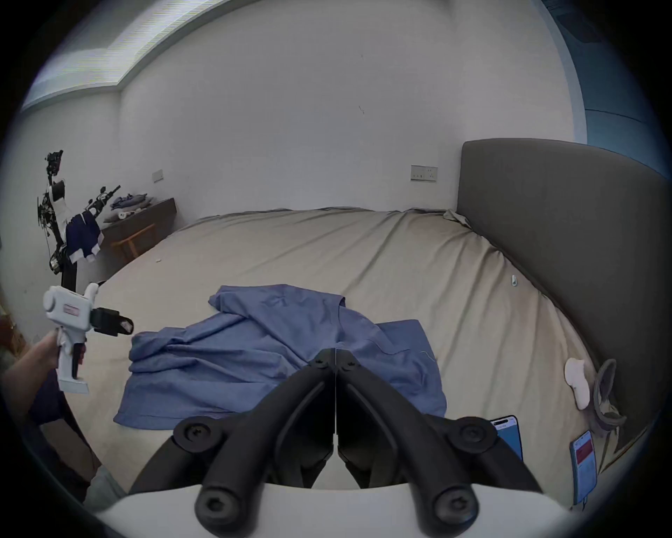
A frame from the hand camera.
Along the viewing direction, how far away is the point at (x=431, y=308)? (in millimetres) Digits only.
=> 432
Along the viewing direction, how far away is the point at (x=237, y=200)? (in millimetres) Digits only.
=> 1319
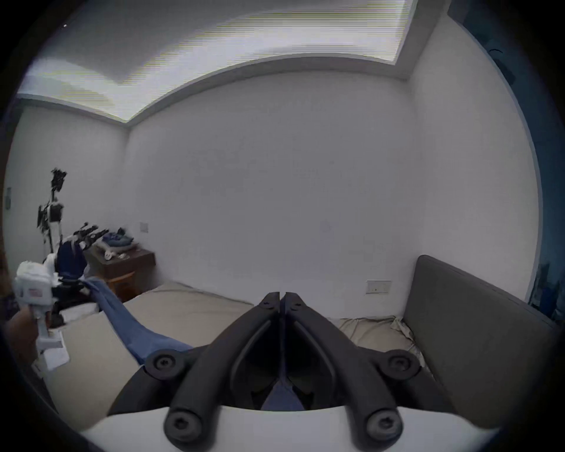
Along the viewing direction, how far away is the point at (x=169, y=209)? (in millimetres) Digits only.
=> 1301
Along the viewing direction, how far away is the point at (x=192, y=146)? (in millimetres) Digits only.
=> 1197
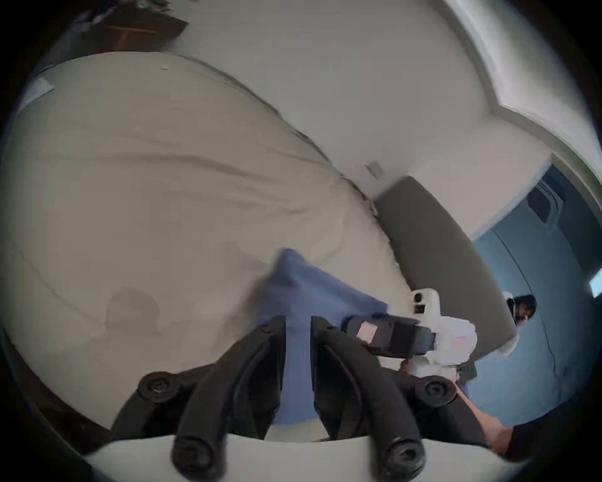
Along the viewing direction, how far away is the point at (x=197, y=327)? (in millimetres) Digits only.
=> 131
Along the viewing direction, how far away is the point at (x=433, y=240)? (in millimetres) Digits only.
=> 959
